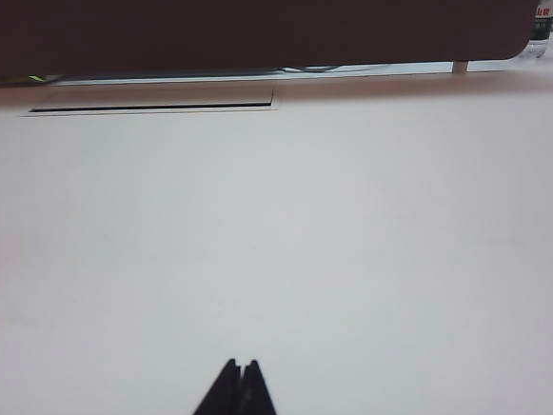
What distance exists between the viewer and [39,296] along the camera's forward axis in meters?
0.321

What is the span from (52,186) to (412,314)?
1.263 ft

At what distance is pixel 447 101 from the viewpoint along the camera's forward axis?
617 mm

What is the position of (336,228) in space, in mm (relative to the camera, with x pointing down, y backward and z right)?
(18, -371, 52)

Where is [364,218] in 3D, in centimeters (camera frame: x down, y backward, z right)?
(1.0, -38.3, 7.8)

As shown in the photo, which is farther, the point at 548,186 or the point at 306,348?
the point at 548,186

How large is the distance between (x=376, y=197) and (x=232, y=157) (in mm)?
178

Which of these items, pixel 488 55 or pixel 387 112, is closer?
pixel 387 112

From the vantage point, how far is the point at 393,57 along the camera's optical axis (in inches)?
27.80

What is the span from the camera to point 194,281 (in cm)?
32.5

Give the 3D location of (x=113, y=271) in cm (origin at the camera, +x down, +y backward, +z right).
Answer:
(5.0, -34.1, -12.7)

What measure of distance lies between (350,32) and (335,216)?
41.6 cm

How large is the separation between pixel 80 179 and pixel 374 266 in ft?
1.087

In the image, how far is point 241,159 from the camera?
1.623 feet

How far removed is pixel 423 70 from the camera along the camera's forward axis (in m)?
0.743

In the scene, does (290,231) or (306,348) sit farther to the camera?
(290,231)

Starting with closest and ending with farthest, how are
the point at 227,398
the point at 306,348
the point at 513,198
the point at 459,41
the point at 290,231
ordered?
the point at 227,398 → the point at 306,348 → the point at 290,231 → the point at 513,198 → the point at 459,41

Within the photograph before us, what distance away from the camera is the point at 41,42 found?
2.383 ft

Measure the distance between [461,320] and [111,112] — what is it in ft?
1.838

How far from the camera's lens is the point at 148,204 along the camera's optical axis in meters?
0.424

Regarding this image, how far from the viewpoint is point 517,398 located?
0.757 ft

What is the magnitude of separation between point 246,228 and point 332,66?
44.2 cm

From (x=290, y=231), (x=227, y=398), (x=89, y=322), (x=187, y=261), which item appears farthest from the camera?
(x=290, y=231)
